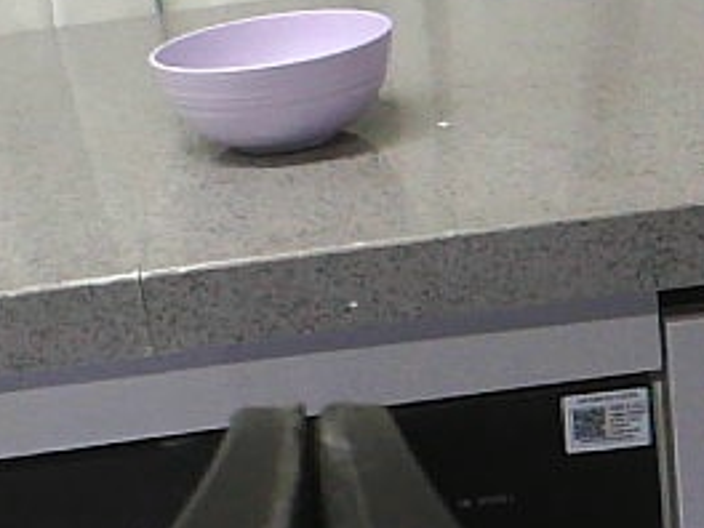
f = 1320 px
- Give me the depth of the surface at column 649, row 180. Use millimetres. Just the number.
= 598
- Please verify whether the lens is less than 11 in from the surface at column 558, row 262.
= nope
